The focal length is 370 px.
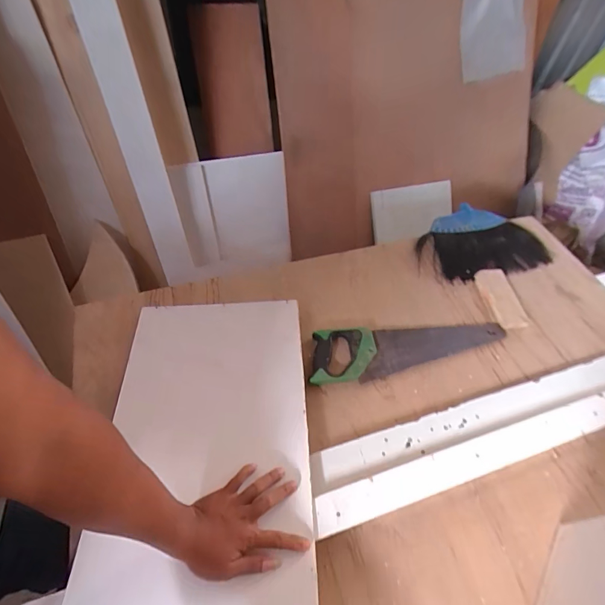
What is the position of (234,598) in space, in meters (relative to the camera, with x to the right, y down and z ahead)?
(-0.088, 0.385, 0.488)

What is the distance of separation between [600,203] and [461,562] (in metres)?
1.767

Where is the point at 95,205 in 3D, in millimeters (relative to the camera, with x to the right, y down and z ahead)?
(-677, -318, 1225)

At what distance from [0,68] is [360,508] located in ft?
4.393

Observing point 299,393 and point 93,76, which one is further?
point 93,76

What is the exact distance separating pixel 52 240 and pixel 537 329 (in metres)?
1.394

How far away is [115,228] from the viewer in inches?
50.02

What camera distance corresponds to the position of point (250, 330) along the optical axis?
28.55 inches

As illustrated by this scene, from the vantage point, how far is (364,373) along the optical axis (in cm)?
71.1

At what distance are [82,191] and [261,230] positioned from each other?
0.609 metres

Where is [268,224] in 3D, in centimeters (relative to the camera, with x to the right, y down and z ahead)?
(-13.1, -30.1, 144.6)

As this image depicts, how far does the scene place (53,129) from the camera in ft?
3.552

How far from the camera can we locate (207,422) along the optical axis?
667mm

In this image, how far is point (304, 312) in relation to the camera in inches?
31.86

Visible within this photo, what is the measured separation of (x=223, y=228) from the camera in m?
1.519

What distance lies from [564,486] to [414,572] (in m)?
0.300

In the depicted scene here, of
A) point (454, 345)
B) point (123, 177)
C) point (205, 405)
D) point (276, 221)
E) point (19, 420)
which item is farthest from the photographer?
point (276, 221)

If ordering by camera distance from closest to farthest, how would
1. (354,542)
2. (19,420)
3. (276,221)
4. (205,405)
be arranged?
1. (19,420)
2. (354,542)
3. (205,405)
4. (276,221)

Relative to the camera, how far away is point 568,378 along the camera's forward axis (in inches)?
28.63

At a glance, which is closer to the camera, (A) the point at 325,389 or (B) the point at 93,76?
(A) the point at 325,389

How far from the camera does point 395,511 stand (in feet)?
1.939

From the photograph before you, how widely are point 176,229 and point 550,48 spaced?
5.785 ft

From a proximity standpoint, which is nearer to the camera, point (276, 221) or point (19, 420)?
point (19, 420)
